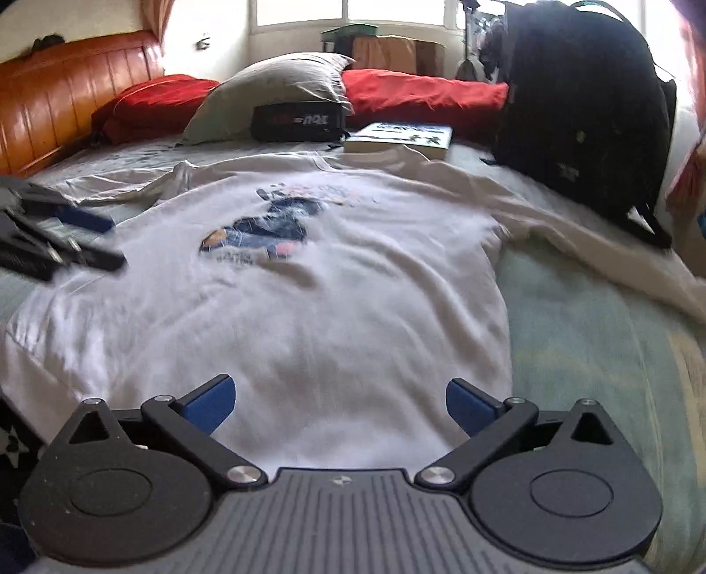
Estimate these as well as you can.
How far away from the viewer does the white long-sleeved shirt at <308, 273> sit in centimetres? Leave out the unit. 21
Quick check: how far is the bed at <586, 319> from the grey pillow at <282, 88> in centimetres? Leave out the unit. 70
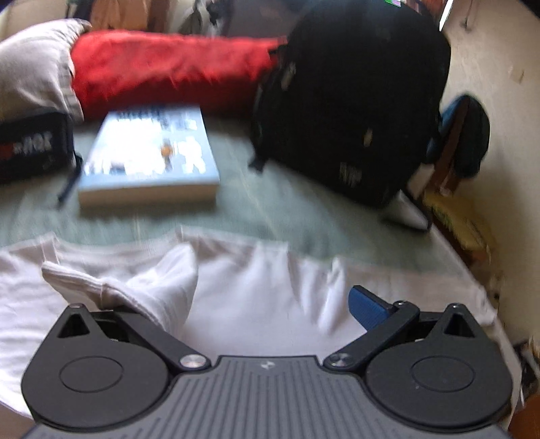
How far away from the viewer does the spot at <208, 366> sit in centimetres? Leave out the unit. 6
Quick check: how far is the red cushion at <169, 68> from the spot at <208, 366> in centimetres? Leave out the unit. 59
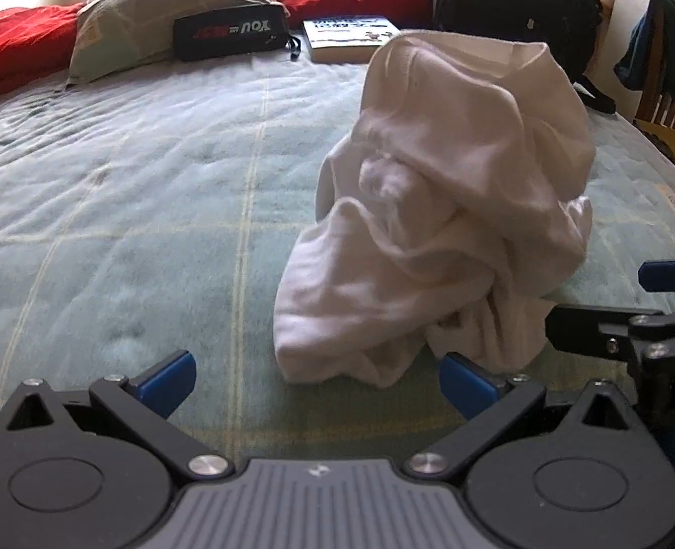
How far away from the viewer does the green quilted bed at <122, 187> sit in centimetres? Leave out the unit. 29
Quick check: how far is the book at <348, 34> from the green quilted bed at <122, 187> in centimetres? Leave out the unit. 51
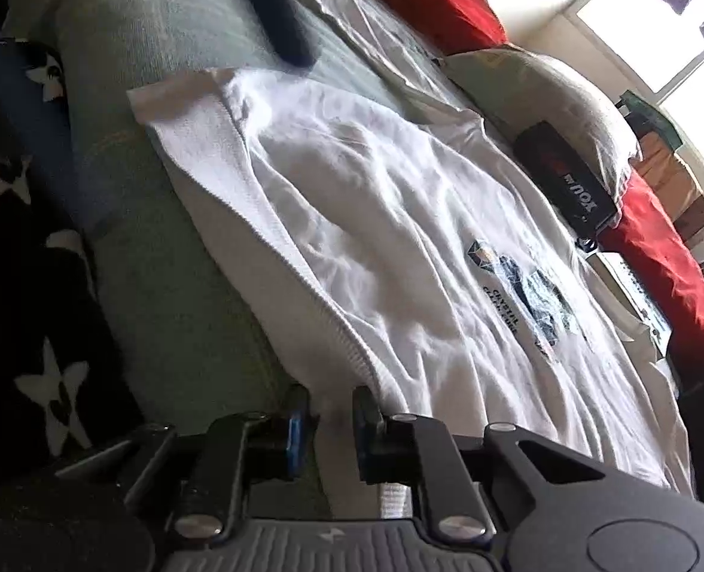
How far away from the viewer does the black pouch at <565, 177> sit in centimetres? Leave out the unit. 67
Quick check: how far is the green bedsheet at <179, 303> from the grey pillow at <544, 105> in centimetres? Leave out the unit. 78
